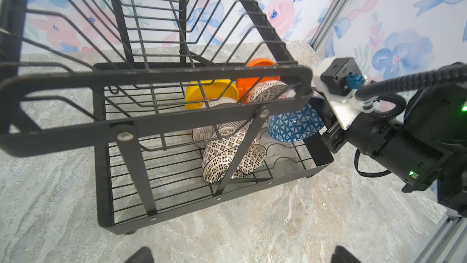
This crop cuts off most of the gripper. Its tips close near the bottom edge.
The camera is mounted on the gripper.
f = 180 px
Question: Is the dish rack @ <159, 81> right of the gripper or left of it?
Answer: left

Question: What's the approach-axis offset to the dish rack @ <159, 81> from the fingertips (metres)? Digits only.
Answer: 0.037

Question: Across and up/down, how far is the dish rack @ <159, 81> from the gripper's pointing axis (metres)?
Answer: left by 0.041, up by 0.075

